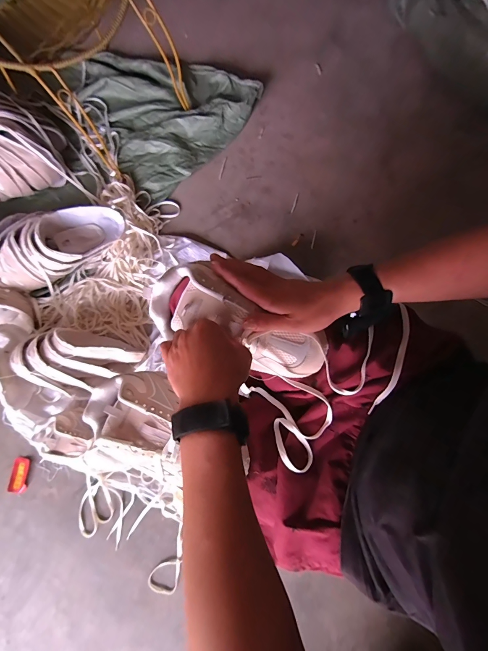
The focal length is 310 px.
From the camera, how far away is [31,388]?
0.879 metres

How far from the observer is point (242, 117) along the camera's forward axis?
107.0 cm

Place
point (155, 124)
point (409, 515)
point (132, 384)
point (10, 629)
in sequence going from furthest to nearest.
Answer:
point (155, 124) → point (10, 629) → point (132, 384) → point (409, 515)

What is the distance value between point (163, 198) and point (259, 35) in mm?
794

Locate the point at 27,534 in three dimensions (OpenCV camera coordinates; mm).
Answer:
(-583, 563, 831)

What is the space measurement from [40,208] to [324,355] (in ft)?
3.528

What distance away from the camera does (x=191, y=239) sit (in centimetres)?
96.5

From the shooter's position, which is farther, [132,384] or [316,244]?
[316,244]

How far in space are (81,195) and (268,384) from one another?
3.093ft

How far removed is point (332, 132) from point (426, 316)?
2.744 feet

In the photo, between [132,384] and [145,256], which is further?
[145,256]

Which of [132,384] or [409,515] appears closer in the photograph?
[409,515]

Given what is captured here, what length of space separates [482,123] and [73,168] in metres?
1.324

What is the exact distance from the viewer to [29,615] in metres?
0.807

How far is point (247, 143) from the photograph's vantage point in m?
1.059

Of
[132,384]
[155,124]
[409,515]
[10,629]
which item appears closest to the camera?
[409,515]

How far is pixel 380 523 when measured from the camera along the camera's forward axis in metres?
0.346

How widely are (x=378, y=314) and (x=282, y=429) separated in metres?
0.209

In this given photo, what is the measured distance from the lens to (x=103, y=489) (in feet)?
2.758

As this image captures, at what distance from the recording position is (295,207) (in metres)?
1.005

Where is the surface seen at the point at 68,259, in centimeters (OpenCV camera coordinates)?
(-49.0, -18.4, 86.8)

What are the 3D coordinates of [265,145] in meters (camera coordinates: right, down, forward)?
(0.072, -0.612, 1.061)

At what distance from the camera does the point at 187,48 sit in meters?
1.207
